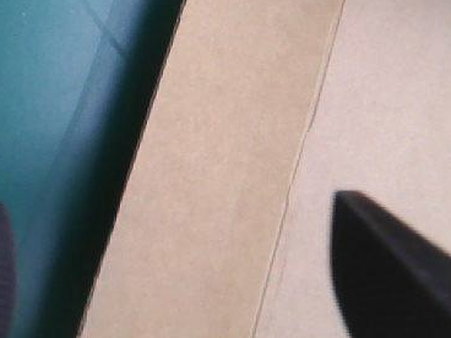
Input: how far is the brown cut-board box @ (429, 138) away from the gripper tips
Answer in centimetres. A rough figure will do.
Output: 24 cm.
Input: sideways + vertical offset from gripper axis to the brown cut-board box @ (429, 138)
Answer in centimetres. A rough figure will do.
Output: Right 14 cm and down 7 cm.
